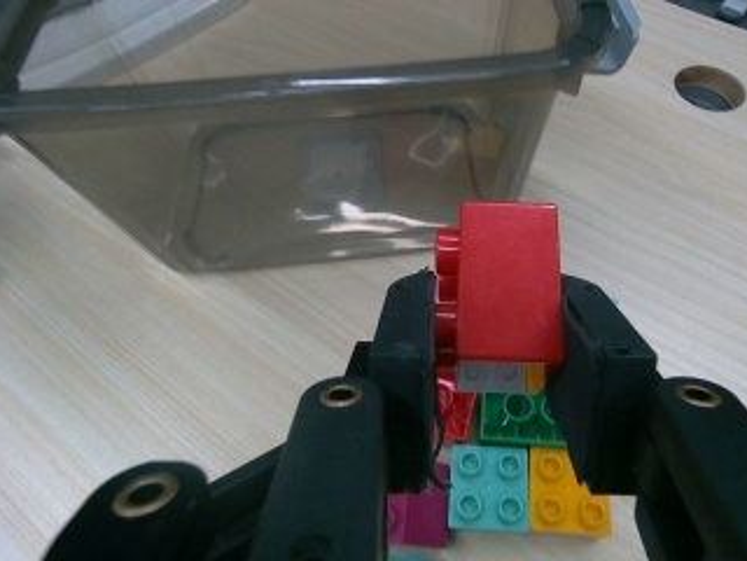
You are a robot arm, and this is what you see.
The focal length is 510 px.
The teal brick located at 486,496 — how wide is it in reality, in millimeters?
30 millimeters
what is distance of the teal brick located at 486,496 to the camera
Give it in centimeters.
20.1 centimeters
